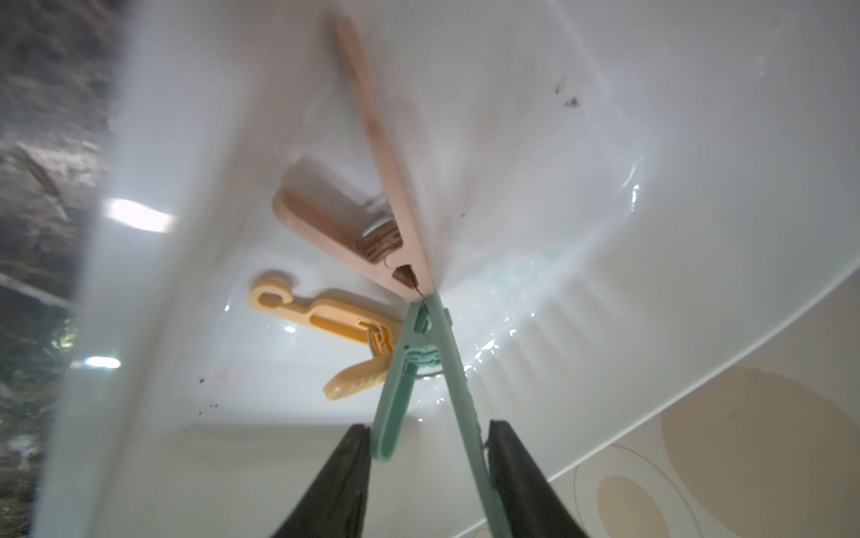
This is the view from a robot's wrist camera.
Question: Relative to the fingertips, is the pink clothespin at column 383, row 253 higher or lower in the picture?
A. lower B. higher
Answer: B. higher

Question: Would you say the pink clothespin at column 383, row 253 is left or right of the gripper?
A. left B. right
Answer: A. left

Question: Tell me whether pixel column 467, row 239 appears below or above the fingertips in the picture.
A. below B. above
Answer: B. above

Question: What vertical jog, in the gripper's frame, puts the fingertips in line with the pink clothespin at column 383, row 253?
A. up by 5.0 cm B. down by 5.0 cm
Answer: A. up by 5.0 cm

